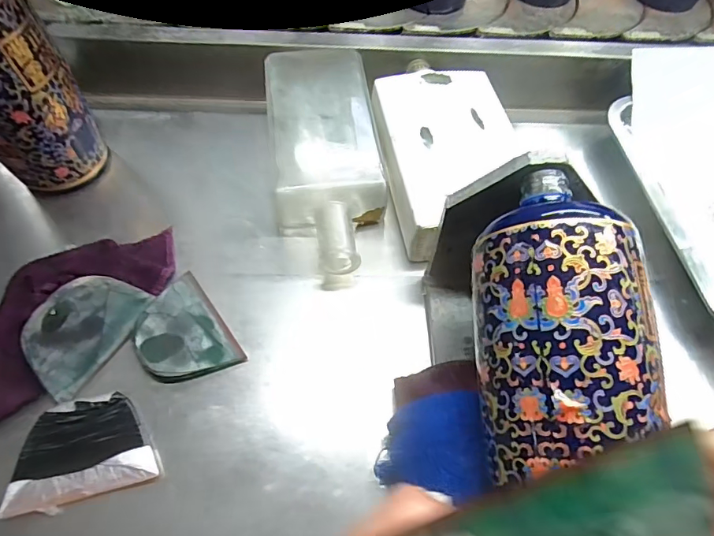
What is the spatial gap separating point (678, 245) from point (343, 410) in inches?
11.15

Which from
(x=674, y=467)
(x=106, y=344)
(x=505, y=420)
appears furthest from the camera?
(x=106, y=344)

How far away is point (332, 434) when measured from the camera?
306 mm

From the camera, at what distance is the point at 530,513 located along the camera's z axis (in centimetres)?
12.5

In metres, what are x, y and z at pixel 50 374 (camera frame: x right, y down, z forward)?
(-0.201, 0.070, 0.309)

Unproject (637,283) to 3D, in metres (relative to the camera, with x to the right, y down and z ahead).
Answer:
(0.126, 0.007, 0.211)

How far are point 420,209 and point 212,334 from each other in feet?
0.572

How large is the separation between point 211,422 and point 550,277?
0.230 metres

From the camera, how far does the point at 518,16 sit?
1.662ft

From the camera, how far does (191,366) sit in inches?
12.56

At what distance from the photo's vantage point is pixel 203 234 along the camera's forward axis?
38.1 cm

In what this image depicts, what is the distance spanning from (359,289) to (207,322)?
0.117 meters

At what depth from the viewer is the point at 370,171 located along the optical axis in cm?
36.6

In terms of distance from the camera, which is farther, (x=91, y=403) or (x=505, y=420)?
(x=91, y=403)

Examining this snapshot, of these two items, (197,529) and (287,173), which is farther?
(287,173)

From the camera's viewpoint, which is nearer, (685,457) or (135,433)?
(685,457)

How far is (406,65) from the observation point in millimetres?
467

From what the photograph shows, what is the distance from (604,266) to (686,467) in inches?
4.23

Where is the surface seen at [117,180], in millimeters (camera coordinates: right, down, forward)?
(-210, -76, 412)

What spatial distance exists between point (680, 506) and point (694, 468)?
0.40 inches

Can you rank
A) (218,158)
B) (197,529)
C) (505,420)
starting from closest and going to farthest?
(505,420)
(197,529)
(218,158)

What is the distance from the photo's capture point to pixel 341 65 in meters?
0.435

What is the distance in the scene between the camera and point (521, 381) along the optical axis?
0.209m
